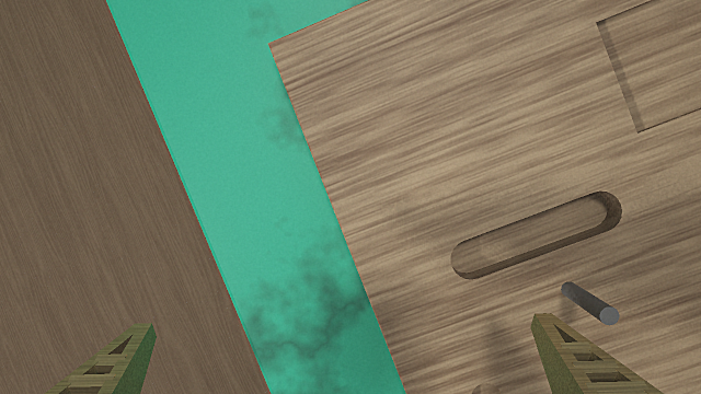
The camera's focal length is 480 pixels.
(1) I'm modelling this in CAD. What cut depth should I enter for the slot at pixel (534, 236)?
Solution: 1.1 cm.
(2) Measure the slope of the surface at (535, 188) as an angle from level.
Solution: 0 degrees.
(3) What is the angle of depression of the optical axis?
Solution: 84 degrees.
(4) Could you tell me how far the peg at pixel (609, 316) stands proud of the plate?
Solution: 3.0 cm.
